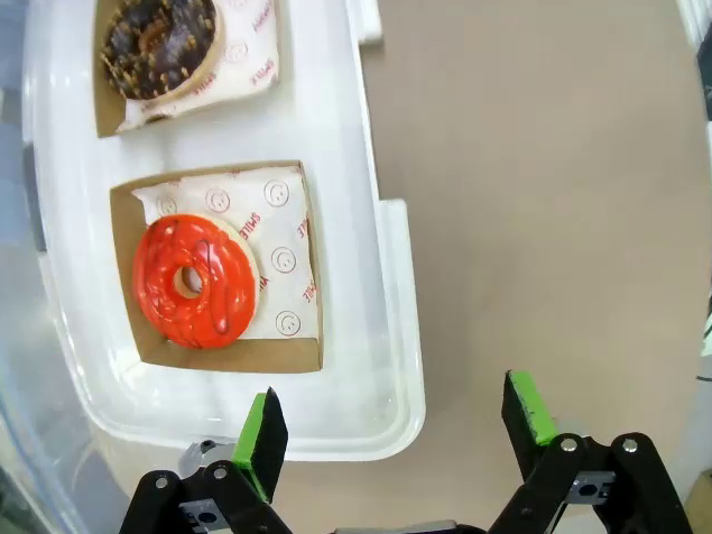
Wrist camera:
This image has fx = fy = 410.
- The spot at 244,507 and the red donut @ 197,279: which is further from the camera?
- Farther: the red donut @ 197,279
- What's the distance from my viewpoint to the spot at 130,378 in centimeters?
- Estimated at 30.8 centimeters.
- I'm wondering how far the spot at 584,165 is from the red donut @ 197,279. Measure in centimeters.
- Approximately 26.9 centimeters.
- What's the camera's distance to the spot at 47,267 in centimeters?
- Close to 28.6 centimeters.
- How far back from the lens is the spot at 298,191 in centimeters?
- Looks like 25.5 centimeters.
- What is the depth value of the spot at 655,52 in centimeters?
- 21.0 centimeters.
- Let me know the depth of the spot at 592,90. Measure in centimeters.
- I'd estimate 22.5 centimeters.
